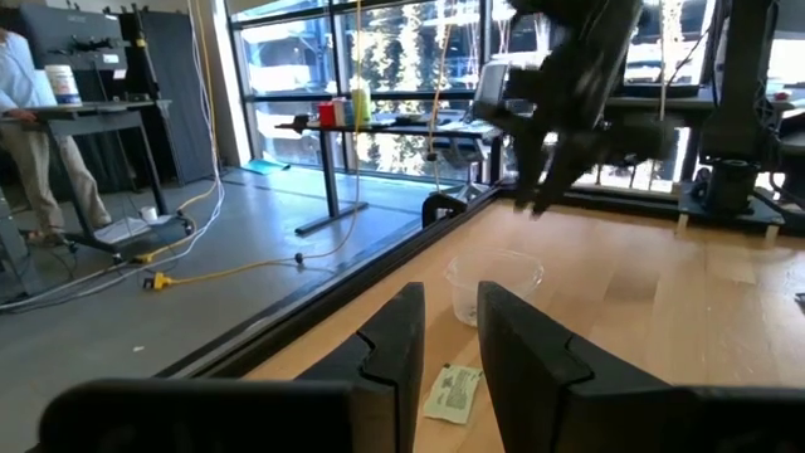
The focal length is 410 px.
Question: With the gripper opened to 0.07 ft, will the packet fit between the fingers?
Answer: No.

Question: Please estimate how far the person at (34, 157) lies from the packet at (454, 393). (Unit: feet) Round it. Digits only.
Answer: 11

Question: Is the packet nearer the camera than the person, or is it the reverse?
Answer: packet

